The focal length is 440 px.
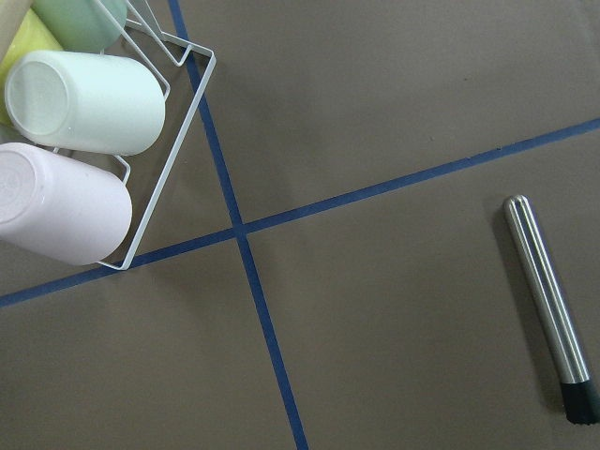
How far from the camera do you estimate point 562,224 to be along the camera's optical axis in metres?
0.42

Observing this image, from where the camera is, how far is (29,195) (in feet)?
0.82

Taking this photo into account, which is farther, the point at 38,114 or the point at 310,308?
the point at 310,308

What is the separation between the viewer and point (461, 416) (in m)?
0.40

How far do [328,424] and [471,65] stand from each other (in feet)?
1.23

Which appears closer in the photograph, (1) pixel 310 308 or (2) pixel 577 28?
(1) pixel 310 308

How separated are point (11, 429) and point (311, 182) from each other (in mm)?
355

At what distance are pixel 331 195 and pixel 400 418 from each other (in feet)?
0.71

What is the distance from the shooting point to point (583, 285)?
1.355ft

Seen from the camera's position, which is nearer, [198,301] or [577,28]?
[198,301]

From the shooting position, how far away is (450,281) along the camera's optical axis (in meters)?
0.41

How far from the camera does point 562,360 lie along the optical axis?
0.39m

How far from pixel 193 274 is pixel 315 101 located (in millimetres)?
205

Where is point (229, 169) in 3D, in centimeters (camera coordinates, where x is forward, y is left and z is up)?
(42.2, 6.9, 5.7)

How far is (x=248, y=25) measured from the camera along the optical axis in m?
0.44

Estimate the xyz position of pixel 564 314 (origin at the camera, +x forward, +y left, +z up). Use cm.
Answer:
(39.2, -23.8, -7.8)

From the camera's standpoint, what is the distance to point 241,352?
40.1 centimetres

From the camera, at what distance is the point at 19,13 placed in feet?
0.84

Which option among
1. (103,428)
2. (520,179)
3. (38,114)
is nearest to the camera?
(38,114)

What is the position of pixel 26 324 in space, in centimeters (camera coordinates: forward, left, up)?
(40.2, 25.3, -9.0)

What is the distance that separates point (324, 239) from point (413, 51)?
0.21 m

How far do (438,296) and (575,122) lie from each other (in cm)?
22.4

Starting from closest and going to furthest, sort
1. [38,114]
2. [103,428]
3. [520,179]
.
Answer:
[38,114] < [103,428] < [520,179]
